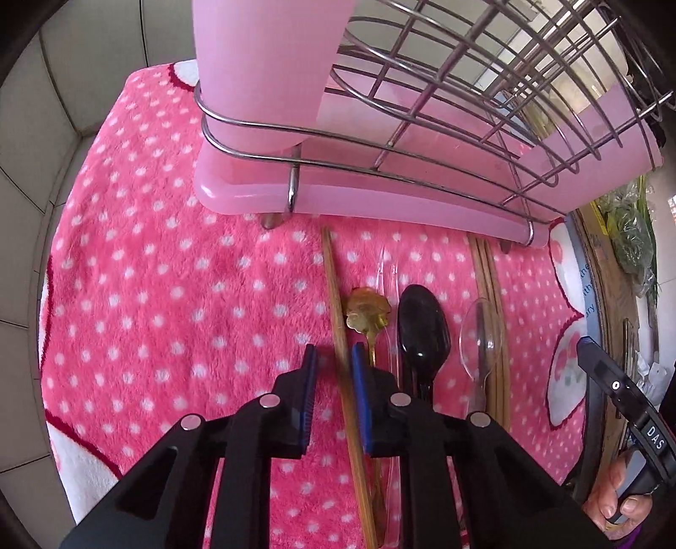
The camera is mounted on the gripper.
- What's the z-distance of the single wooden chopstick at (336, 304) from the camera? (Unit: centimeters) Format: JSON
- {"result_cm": 13.6}
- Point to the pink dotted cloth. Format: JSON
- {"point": [169, 296]}
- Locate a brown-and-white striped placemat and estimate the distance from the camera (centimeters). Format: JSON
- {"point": null, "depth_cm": null}
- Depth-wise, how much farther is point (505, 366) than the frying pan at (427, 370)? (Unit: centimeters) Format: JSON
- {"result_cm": null}
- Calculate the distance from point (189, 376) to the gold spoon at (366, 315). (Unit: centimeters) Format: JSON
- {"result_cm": 9.7}
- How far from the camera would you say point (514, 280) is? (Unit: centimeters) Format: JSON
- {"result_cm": 18.6}
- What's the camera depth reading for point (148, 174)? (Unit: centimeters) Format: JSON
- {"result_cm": 12.2}
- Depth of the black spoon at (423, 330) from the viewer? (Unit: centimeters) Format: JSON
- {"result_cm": 14.2}
